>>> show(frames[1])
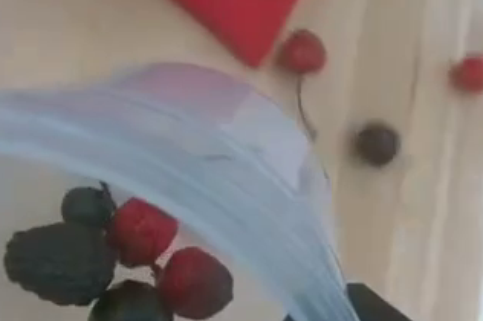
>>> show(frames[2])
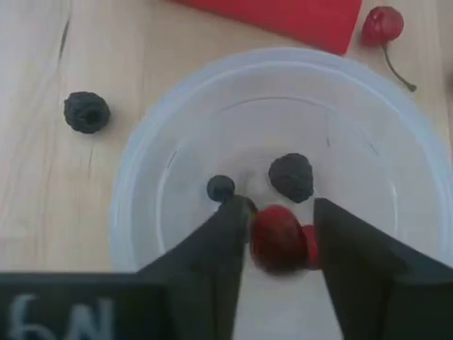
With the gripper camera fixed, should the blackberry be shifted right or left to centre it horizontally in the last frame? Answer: Right.
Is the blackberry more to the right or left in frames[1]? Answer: Left.
